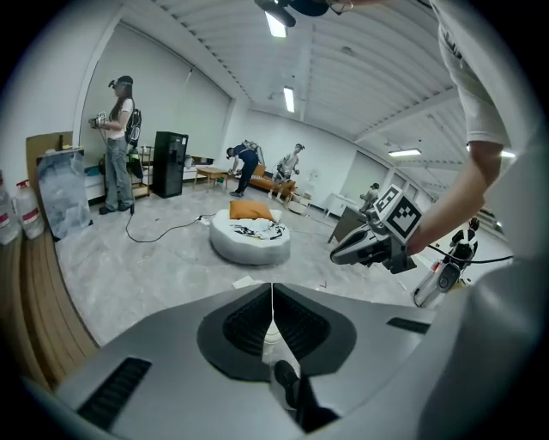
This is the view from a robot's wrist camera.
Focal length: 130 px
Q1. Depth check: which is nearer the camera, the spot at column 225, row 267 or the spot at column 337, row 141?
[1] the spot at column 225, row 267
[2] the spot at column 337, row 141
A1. [1]

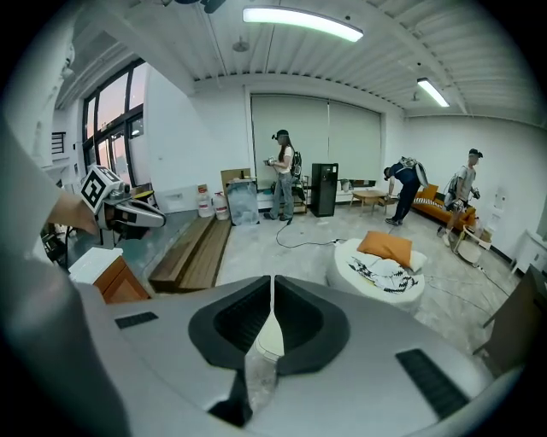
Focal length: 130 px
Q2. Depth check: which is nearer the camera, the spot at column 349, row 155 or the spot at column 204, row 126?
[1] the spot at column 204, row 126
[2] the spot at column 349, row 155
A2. [1]

